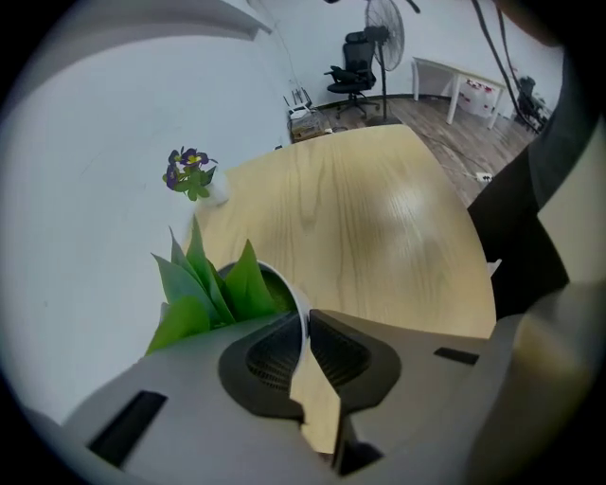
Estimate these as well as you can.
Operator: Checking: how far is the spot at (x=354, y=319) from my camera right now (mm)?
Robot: 79
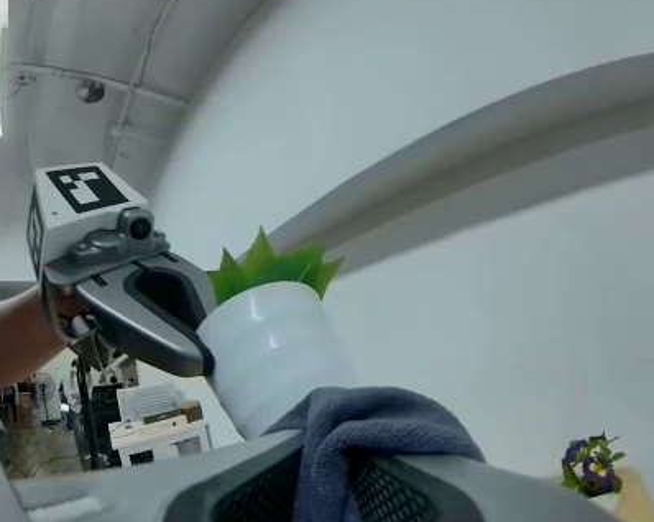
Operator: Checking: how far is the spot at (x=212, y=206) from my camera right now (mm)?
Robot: 1047
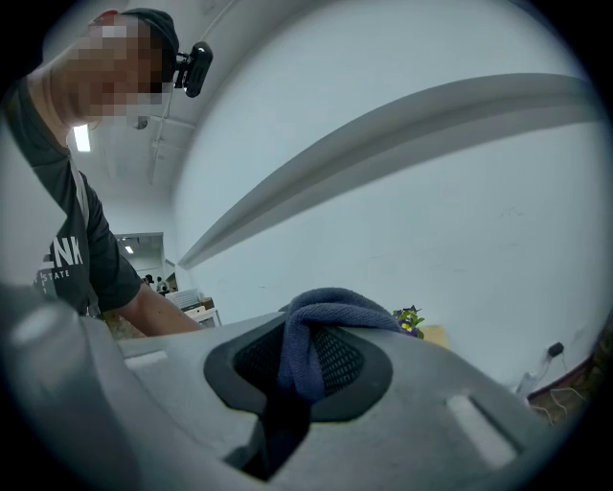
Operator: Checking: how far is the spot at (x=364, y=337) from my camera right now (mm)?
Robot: 67
